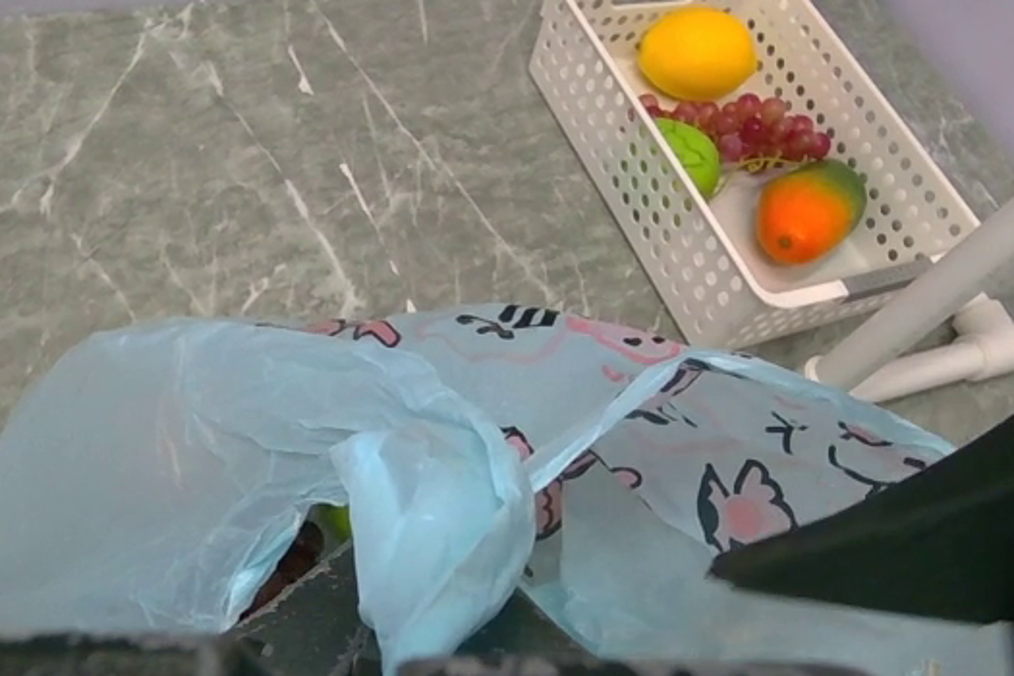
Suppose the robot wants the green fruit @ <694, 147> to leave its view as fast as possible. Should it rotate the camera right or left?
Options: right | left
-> left
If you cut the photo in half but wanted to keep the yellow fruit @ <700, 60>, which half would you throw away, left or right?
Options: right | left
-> left
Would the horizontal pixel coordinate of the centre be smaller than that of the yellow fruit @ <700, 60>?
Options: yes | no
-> yes
